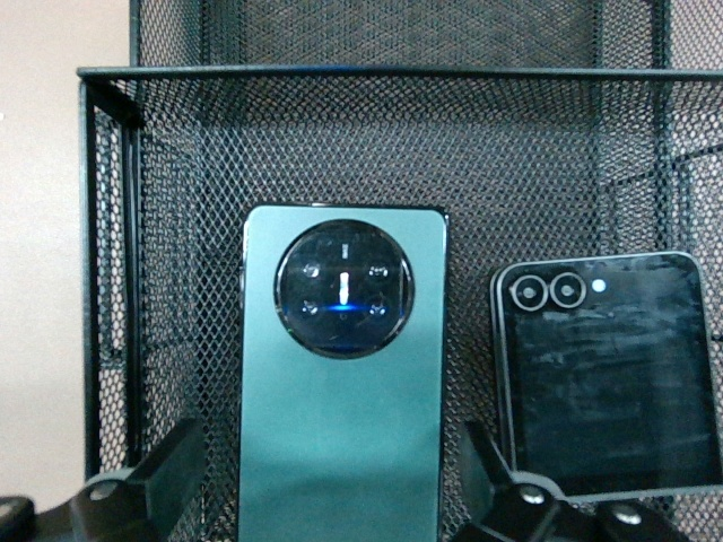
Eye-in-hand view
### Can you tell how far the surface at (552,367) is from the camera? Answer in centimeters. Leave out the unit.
14.8

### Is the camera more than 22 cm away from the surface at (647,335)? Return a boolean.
False

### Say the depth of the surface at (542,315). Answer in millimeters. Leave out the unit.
148

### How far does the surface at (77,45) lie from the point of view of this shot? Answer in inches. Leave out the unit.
11.2

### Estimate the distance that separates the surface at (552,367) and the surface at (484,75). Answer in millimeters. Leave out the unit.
98

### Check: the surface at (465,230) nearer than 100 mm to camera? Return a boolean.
False

